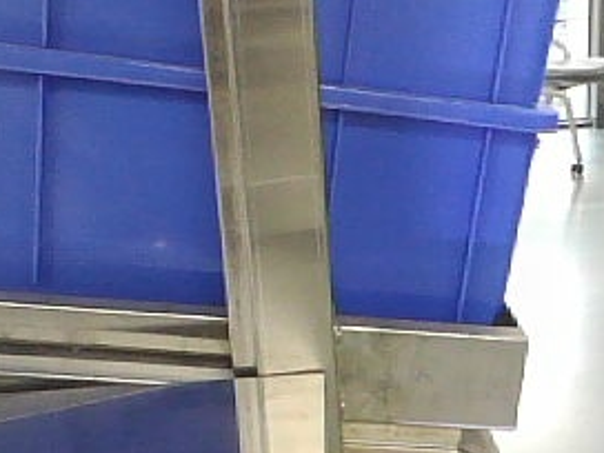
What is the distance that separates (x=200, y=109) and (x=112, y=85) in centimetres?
5.8

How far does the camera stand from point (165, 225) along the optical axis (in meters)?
0.748

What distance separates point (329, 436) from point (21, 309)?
0.746 ft

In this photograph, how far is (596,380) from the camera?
2.794 meters

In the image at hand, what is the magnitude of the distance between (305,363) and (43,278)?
200 millimetres

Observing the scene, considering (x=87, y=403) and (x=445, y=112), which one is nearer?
(x=87, y=403)

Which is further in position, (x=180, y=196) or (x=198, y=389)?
(x=180, y=196)

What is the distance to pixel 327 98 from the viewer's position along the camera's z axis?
2.349ft

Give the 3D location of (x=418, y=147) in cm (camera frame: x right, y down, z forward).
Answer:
(7.9, -5.3, 74.1)

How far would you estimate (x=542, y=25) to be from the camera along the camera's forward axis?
724 mm

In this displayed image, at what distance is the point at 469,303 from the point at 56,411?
29.7 centimetres

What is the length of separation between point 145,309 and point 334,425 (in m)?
0.153

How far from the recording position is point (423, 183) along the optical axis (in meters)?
0.749

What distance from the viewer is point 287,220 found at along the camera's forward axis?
649 millimetres

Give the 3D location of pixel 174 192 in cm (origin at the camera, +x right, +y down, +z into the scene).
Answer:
(-8.4, -2.3, 74.1)

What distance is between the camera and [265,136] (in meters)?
0.636

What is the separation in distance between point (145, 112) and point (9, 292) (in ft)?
0.481

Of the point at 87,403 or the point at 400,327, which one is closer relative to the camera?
the point at 87,403

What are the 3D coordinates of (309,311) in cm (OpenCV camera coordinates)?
(0.5, 5.2, 66.5)

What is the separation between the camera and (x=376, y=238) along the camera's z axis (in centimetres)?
75.8

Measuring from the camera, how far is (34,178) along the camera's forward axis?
0.738 meters
